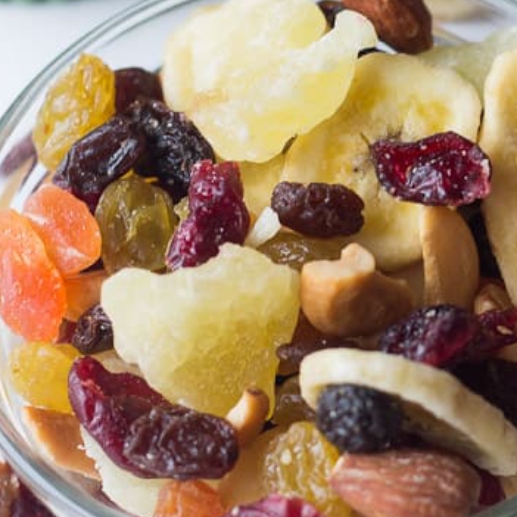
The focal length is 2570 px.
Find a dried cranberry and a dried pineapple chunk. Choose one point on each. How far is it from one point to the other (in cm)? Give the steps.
Dried cranberry: pixel (149, 426), depth ≈ 35.7 cm
Dried pineapple chunk: pixel (261, 69), depth ≈ 38.4 cm
Gap across the image ≈ 5.2 cm
Depth gap = 38.4 − 35.7 = 2.7 cm
Straight-line distance = √(gap across the image² + depth gap²) = √(5.2² + 2.7²) = 5.9 cm
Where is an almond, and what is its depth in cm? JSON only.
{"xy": [408, 488], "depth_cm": 34.8}
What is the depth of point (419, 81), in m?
0.389
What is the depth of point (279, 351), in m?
0.370
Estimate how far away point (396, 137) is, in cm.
38.9
